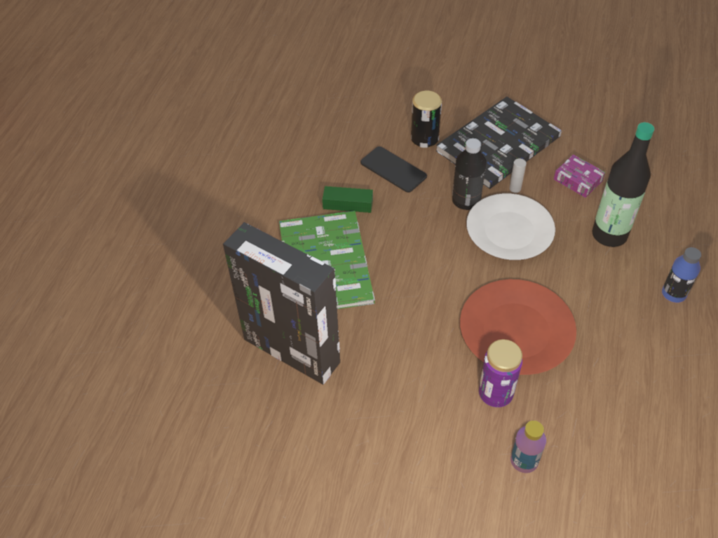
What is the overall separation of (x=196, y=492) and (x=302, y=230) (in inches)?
23.77

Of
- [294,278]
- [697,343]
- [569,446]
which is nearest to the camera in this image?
[294,278]

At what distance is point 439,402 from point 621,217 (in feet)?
1.762

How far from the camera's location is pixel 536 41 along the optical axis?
219.2 cm

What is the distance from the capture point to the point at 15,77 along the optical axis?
6.999 feet

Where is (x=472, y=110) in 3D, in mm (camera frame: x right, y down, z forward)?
(275, -386, 2030)

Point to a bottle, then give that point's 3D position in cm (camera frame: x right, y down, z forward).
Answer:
[528, 447], at (28.0, 29.5, 138.5)

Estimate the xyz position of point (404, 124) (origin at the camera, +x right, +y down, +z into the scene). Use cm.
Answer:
(11.0, -34.7, 200.3)

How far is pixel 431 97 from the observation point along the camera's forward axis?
73.90 inches

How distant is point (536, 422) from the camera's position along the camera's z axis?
4.531 ft

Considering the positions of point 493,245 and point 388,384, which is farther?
point 493,245

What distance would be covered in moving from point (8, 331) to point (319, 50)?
1056 mm

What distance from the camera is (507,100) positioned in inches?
79.56

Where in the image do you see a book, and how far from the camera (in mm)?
[502, 138], 1940 mm

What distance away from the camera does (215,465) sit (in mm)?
1469

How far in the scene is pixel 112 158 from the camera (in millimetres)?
1946

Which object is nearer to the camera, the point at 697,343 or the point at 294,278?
the point at 294,278

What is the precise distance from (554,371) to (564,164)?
526 millimetres

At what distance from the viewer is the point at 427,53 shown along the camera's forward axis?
2168 millimetres
